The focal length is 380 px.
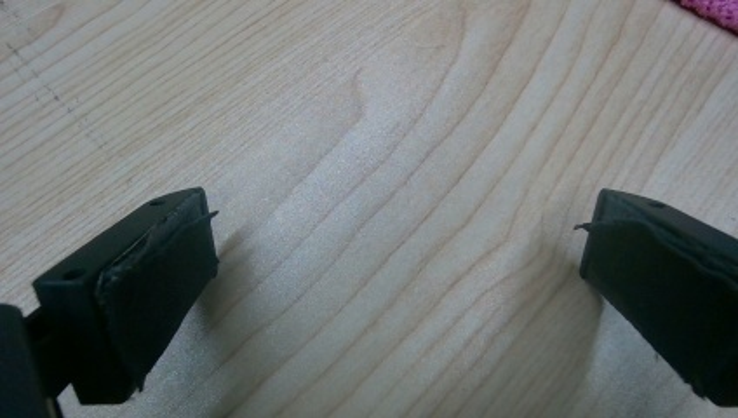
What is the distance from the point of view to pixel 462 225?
4.31 inches

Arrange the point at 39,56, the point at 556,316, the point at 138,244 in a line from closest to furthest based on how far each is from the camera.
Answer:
1. the point at 138,244
2. the point at 556,316
3. the point at 39,56

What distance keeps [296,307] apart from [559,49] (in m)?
0.125

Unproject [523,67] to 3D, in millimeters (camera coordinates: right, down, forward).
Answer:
(53, -49, 130)

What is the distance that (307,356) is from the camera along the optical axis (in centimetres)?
9.8

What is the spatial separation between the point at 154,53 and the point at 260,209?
7.1 cm

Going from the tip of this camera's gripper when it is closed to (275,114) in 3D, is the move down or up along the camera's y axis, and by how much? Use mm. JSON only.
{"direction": "up", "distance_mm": 33}

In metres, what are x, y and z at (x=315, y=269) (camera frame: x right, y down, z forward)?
(-0.015, 0.017, 0.105)

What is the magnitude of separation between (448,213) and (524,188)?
0.99 inches

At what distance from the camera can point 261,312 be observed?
101 millimetres

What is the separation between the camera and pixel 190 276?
0.251ft

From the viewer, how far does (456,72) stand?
129 mm

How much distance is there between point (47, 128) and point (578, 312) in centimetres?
16.8

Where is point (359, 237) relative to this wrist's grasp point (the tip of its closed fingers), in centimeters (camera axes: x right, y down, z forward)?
(-1.3, 0.6, -0.4)

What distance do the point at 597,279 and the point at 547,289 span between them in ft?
0.066

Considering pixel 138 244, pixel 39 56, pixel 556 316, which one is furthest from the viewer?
pixel 39 56

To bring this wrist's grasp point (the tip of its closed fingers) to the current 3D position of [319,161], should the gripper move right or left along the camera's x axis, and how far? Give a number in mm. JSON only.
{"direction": "left", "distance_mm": 25}

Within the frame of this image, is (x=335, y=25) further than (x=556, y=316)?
Yes

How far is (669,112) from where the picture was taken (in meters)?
0.125

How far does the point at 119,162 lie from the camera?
0.374 feet

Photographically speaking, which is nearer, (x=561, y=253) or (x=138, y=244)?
(x=138, y=244)

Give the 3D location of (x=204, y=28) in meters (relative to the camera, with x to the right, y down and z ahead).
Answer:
(-0.059, -0.064, 0.133)

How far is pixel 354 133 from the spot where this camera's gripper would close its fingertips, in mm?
31

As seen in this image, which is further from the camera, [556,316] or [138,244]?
[556,316]

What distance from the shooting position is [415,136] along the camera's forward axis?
119 mm

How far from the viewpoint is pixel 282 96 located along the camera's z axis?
0.407 feet

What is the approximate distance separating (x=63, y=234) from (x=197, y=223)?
0.058 metres
